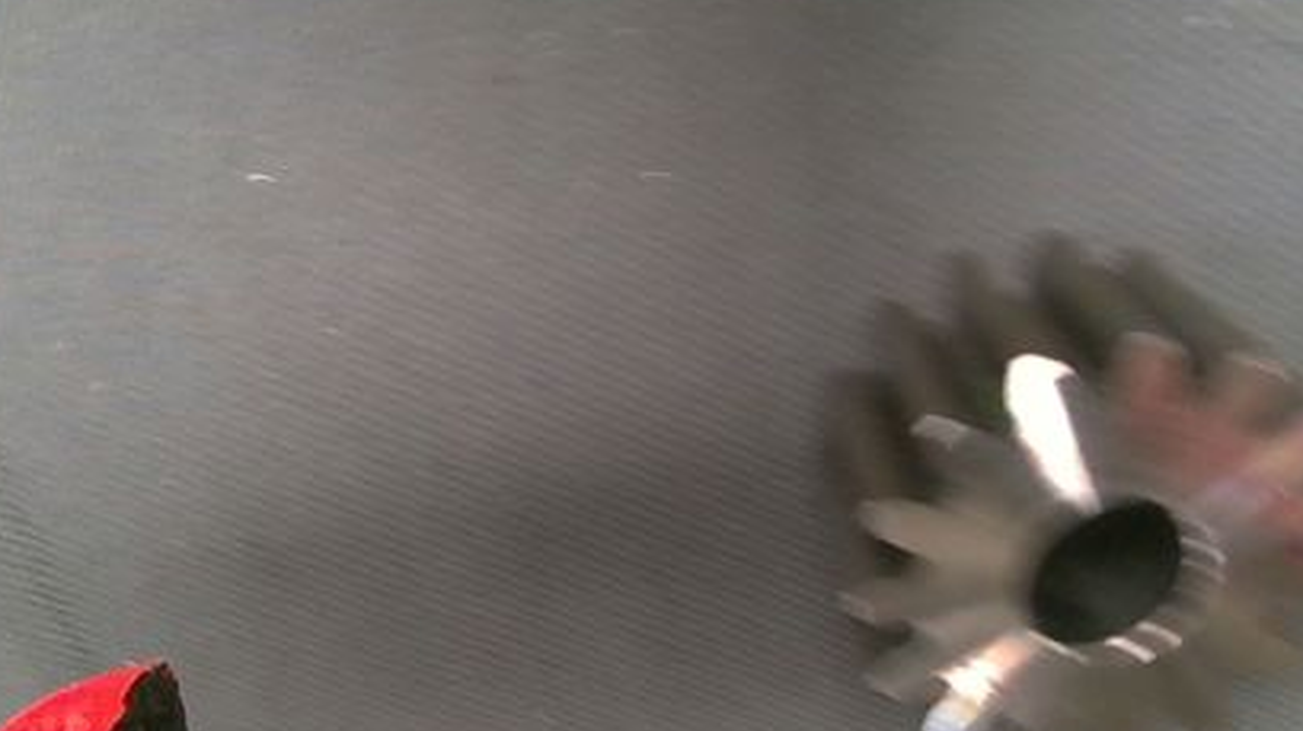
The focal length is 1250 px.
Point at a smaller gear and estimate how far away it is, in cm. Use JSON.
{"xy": [1100, 505], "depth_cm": 10.4}
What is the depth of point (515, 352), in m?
0.121
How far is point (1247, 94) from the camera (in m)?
0.115
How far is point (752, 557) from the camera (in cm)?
13.4
